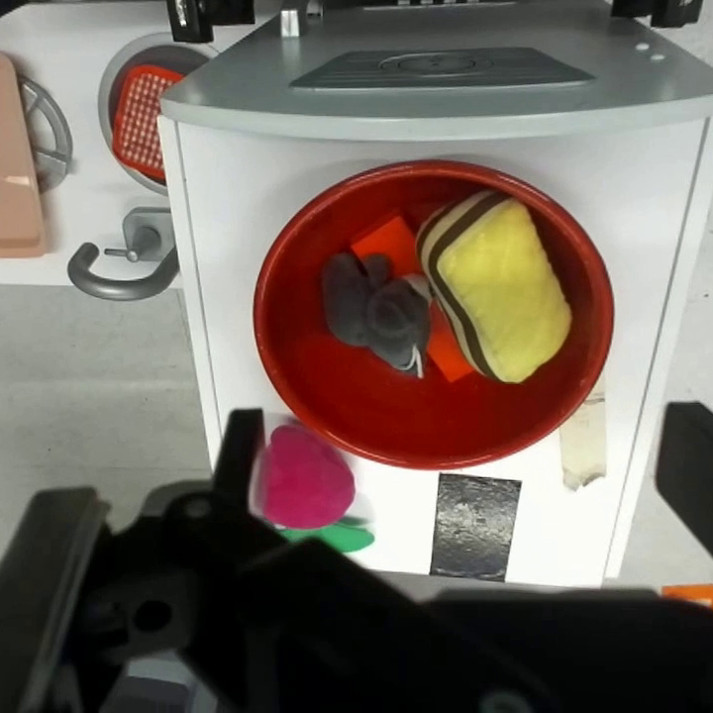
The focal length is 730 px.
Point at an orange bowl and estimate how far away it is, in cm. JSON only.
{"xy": [435, 424], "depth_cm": 38.0}
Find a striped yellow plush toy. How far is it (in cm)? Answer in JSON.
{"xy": [482, 255], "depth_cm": 29.5}
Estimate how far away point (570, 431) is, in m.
0.402
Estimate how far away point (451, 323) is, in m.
0.332
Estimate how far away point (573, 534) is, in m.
0.441
